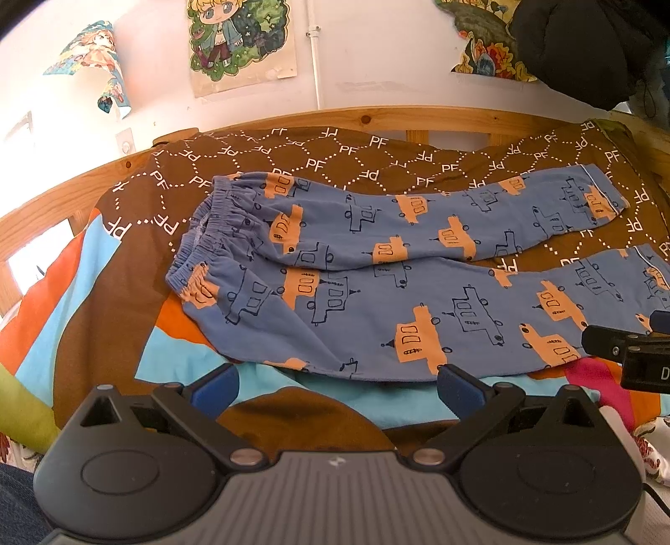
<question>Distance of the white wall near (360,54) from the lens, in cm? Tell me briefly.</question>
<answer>Estimated at 54.5 centimetres.</answer>
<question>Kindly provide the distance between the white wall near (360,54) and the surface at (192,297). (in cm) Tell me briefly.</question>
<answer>It's about 62.2 centimetres.</answer>
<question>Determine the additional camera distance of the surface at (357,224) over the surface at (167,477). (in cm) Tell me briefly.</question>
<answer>38.1 centimetres, approximately.</answer>
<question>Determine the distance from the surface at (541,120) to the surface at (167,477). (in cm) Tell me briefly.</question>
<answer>roughly 80.8 centimetres</answer>
